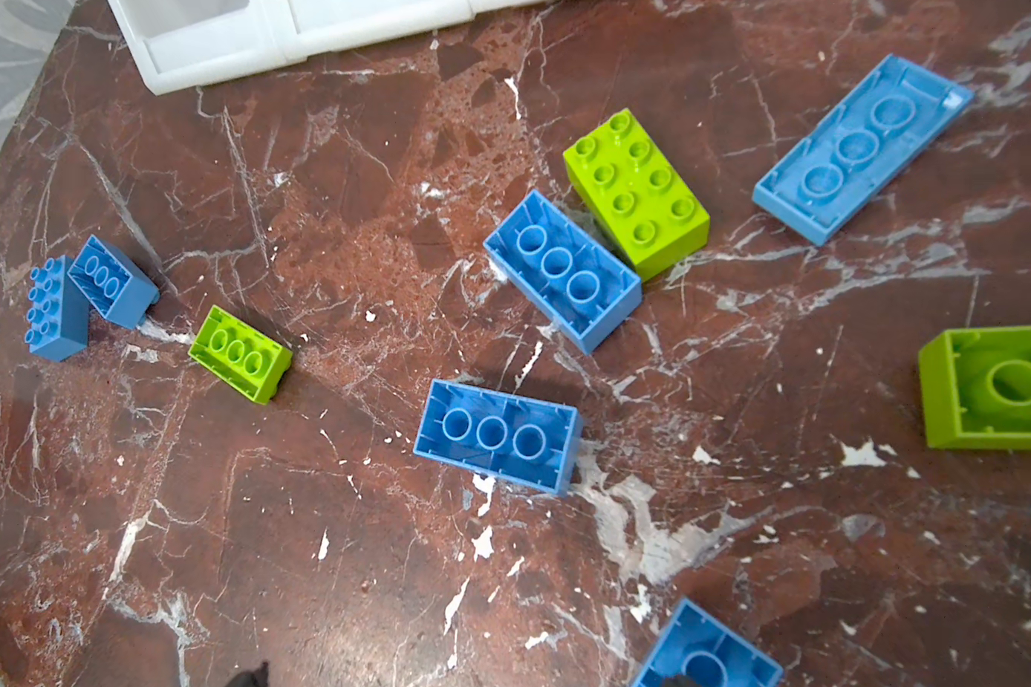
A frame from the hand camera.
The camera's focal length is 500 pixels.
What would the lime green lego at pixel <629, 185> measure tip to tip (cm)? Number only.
6.6

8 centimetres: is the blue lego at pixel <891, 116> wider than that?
No.

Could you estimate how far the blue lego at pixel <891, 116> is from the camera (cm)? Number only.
18.5

